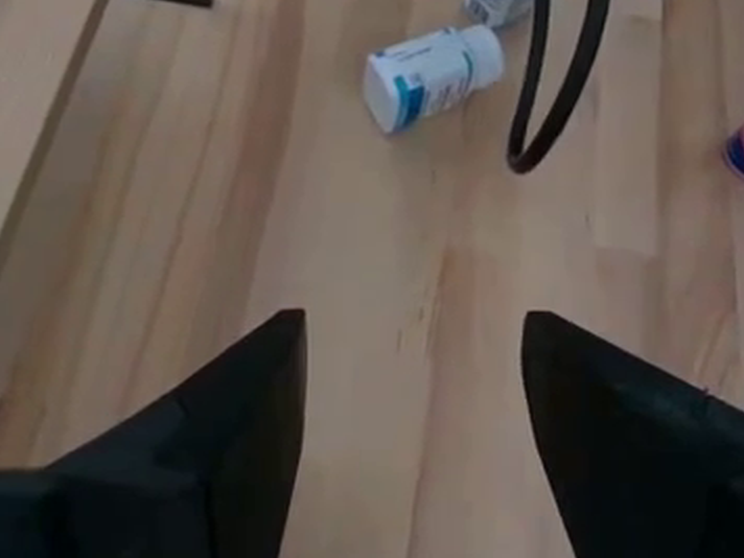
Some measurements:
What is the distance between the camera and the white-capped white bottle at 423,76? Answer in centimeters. Approx. 40.4 centimeters.
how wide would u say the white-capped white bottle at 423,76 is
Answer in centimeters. Approx. 4.8 centimeters.
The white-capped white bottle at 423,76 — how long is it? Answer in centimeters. Approx. 9.1 centimeters.
